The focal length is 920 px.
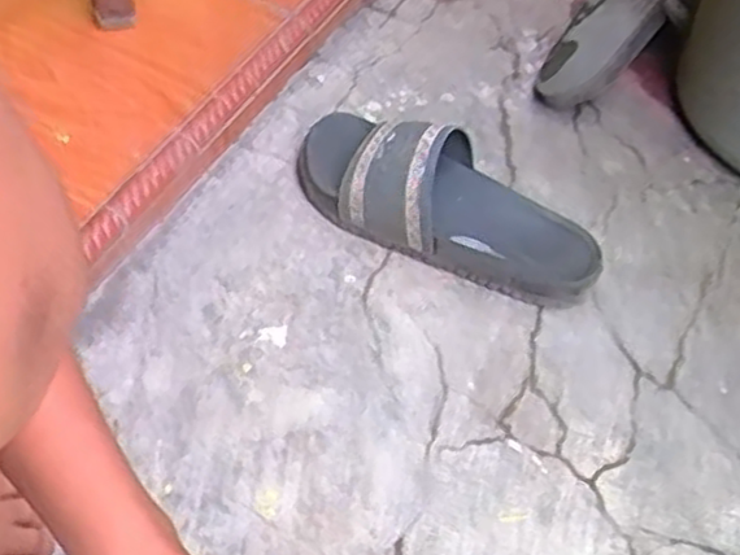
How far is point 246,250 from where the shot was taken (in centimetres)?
74.9

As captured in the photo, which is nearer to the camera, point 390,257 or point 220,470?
point 220,470

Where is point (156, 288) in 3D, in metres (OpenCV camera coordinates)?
(-0.169, 0.009, 0.720)

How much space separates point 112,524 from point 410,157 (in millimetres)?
457

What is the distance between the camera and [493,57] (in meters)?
0.944

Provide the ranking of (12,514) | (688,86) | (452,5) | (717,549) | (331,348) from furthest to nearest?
1. (452,5)
2. (688,86)
3. (331,348)
4. (717,549)
5. (12,514)

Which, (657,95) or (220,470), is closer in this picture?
(220,470)

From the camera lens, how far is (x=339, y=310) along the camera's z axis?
72.4 centimetres

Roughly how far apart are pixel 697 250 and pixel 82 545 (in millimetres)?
581

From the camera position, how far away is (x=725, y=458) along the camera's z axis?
2.168 ft

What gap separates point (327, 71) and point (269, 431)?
0.413m

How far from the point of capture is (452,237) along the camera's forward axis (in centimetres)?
73.9

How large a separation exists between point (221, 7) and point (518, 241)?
1.589 ft

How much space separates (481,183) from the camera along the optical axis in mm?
780

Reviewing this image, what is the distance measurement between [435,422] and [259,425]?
0.418 ft

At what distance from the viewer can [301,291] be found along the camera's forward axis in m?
0.729

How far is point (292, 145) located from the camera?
831 millimetres

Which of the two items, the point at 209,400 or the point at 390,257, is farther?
the point at 390,257

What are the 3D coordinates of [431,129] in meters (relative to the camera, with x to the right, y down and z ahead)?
(0.050, -0.121, 0.749)

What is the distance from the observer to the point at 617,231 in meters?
0.784

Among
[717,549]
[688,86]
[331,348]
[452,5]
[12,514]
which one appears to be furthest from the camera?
[452,5]

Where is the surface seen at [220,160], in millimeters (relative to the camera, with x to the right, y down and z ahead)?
(-134, -105, 819)

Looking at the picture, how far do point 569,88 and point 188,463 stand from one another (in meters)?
0.500
